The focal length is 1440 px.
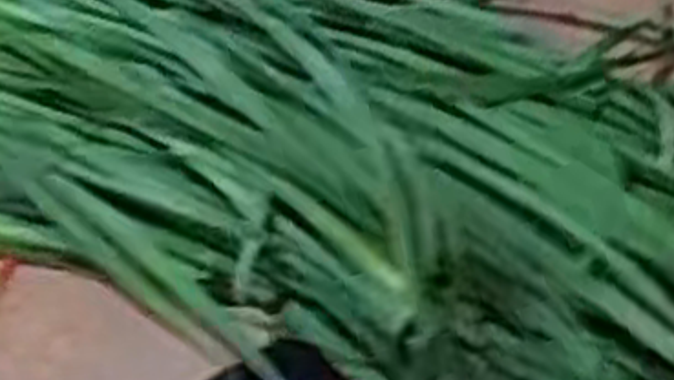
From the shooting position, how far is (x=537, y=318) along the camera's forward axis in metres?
0.605

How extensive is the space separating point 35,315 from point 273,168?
0.120 meters

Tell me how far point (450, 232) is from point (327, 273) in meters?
0.059

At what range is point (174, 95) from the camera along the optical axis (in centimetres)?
64.3

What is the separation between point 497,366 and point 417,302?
4.6cm

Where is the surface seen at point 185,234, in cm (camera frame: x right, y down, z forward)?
(-6.6, 1.9, 63.3)

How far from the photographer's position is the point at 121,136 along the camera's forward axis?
65.3cm

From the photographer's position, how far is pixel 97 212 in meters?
0.642

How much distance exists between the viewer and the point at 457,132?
2.031ft

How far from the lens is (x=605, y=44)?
2.218ft

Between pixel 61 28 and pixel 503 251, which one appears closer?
pixel 503 251

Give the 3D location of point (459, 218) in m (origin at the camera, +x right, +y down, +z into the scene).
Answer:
(0.051, 0.012, 0.594)

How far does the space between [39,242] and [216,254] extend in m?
0.083

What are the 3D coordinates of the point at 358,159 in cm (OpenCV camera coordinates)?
(1.0, -1.3, 62.9)

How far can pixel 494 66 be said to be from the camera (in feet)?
2.163

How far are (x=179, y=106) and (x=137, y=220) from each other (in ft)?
0.174

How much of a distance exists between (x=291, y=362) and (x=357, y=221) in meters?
0.067

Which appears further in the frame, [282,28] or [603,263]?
[282,28]

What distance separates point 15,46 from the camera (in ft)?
2.194

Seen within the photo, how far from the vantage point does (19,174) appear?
66.1 cm
